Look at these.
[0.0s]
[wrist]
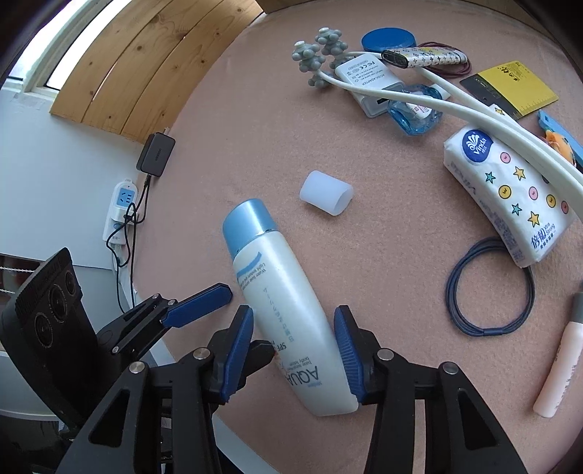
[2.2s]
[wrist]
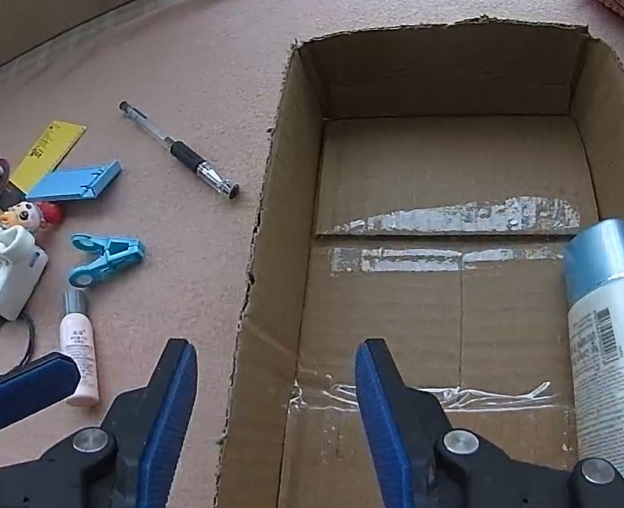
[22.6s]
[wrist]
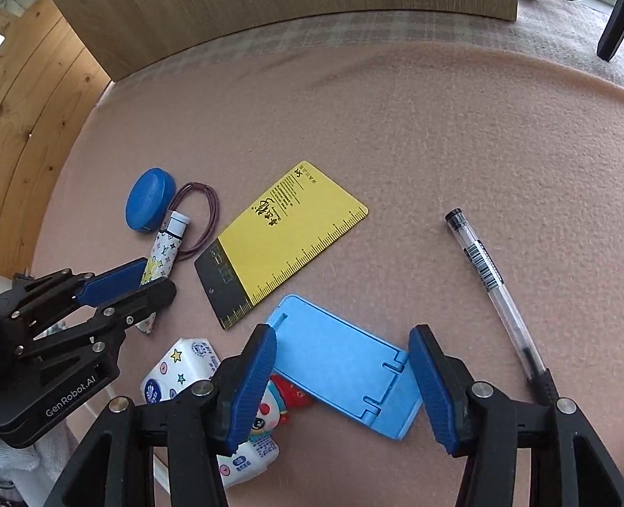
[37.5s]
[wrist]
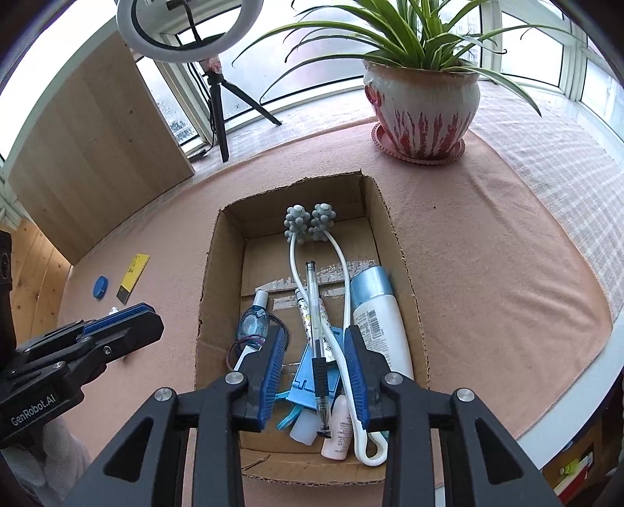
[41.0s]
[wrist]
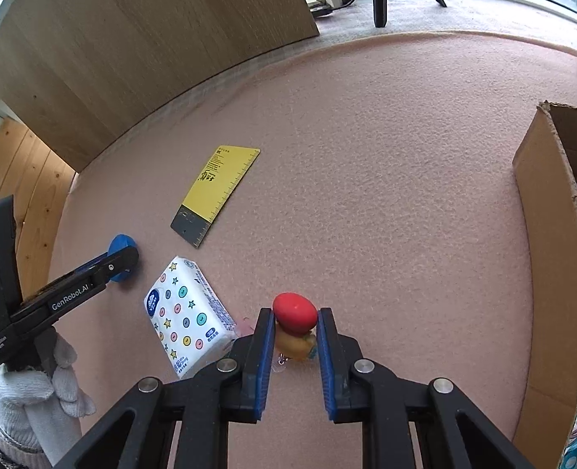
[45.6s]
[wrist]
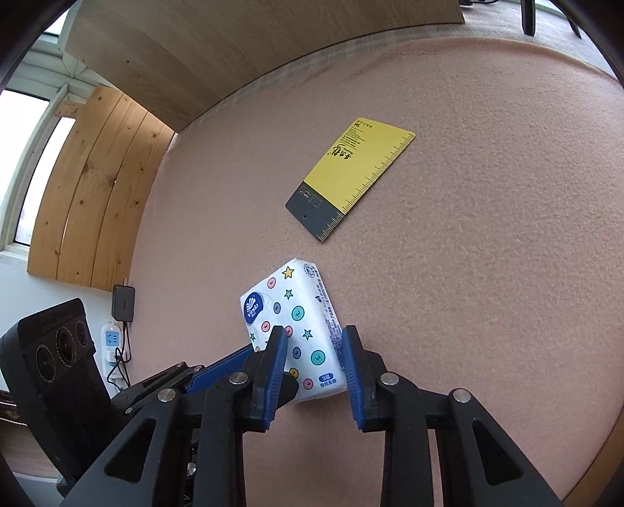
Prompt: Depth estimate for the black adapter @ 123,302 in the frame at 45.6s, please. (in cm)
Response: 34.0

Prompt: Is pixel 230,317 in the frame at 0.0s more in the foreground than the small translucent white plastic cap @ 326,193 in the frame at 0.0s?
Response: no

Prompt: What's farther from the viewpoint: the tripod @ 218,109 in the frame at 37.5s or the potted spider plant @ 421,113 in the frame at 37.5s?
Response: tripod

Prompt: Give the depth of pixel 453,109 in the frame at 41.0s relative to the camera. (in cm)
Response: 16.1

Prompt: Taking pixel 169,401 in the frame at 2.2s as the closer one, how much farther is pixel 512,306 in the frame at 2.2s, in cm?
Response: 11.3

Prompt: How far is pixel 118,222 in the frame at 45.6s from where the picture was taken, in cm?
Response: 36.8

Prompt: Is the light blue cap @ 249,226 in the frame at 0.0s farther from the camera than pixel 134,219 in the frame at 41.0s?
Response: no

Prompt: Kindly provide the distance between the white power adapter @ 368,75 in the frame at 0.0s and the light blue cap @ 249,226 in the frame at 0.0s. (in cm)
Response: 13.0

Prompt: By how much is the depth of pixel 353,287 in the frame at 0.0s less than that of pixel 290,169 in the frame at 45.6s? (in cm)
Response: 5.9

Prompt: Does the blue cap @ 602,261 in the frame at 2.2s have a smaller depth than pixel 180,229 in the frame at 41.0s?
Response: yes

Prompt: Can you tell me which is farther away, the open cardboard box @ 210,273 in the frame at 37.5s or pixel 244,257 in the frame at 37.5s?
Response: pixel 244,257 in the frame at 37.5s

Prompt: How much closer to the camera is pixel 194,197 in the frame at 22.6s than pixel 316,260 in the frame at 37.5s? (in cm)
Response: 6.7

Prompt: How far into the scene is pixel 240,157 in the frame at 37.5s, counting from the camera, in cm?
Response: 41.9

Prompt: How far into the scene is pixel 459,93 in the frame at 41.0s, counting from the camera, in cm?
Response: 16.3

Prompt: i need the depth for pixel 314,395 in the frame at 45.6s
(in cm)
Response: 11.2

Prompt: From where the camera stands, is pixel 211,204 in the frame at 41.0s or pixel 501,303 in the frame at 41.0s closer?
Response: pixel 501,303 in the frame at 41.0s

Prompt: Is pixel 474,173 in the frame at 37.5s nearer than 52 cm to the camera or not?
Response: yes

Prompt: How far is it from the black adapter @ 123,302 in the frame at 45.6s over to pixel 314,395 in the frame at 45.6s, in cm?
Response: 41.7

